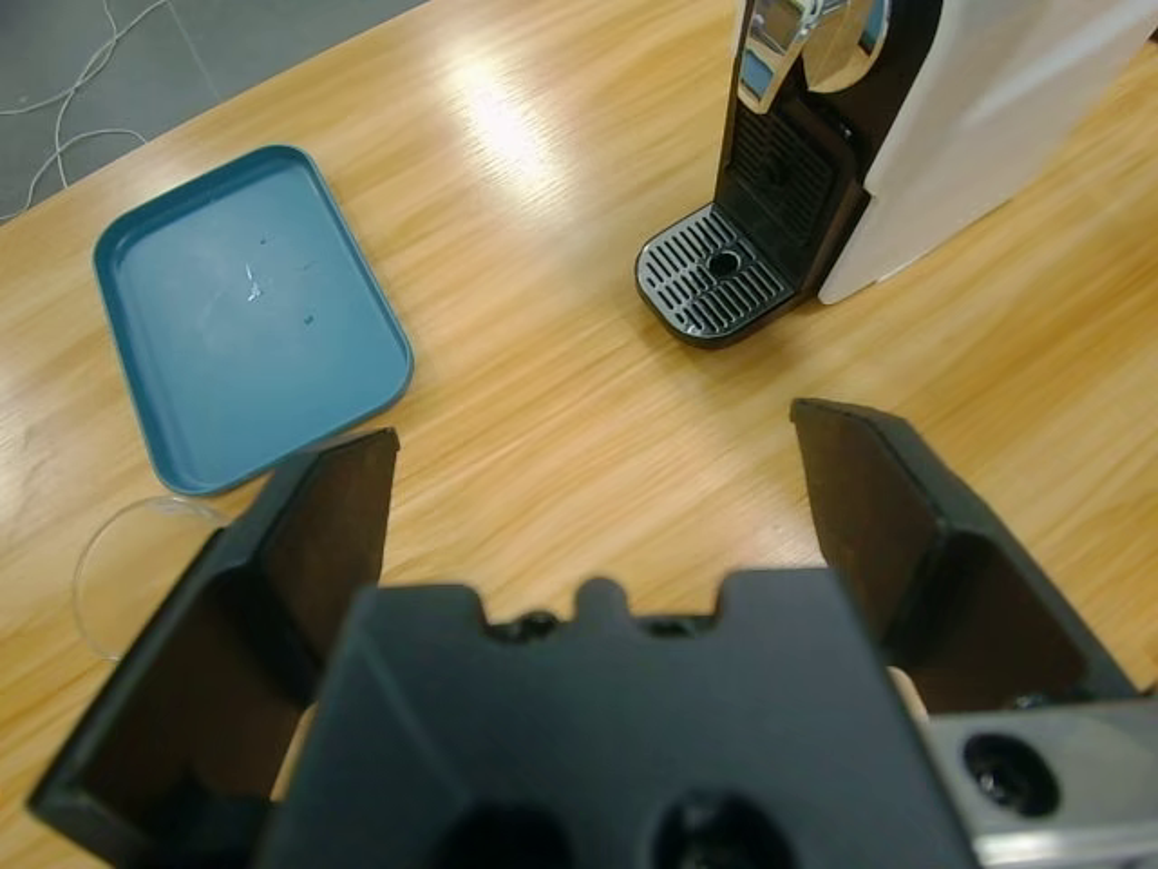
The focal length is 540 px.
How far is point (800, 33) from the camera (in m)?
0.186
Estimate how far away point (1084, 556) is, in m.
0.292
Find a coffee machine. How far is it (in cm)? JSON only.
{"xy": [891, 118], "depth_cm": 20.7}
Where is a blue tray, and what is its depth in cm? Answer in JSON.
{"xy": [259, 335], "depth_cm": 35.5}
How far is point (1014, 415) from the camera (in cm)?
31.7
